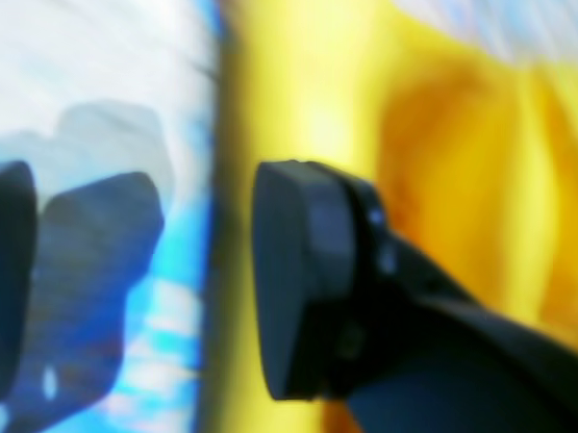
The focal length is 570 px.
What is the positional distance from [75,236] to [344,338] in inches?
2.72

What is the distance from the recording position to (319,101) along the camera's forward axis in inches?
6.71

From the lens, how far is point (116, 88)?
0.130m

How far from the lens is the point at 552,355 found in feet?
0.228

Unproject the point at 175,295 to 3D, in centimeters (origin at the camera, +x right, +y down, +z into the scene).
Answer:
(-3.1, 2.1, 15.0)

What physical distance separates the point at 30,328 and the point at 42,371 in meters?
0.011

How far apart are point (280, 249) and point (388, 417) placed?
3.1cm

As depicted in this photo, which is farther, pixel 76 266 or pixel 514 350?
pixel 76 266

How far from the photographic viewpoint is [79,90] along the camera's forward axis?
12.2 cm

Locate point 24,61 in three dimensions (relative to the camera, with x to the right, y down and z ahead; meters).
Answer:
(-0.055, -0.033, 0.111)

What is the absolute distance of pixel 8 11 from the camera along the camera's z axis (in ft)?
0.352

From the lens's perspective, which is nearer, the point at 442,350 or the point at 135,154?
the point at 442,350

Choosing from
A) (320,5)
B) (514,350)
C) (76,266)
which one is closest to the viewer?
(514,350)

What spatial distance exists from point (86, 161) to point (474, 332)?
90 millimetres

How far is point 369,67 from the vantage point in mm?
188

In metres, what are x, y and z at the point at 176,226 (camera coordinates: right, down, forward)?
(-0.030, 0.003, 0.149)

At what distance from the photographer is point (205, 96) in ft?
0.508

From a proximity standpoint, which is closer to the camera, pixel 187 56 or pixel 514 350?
pixel 514 350

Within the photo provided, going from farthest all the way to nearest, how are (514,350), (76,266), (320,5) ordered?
(320,5) > (76,266) > (514,350)

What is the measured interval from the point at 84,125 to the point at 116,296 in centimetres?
4.2

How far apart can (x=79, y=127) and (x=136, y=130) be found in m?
0.017

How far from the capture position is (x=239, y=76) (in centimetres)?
16.3

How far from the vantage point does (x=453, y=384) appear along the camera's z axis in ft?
0.249
